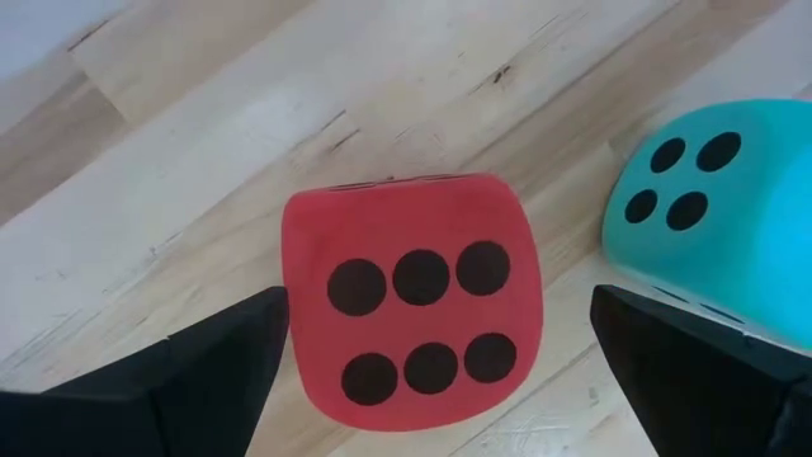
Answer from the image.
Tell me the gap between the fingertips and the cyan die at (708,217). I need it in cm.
That's about 11.3 centimeters.
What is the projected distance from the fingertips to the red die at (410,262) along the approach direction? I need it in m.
The red die at (410,262): 0.010 meters.
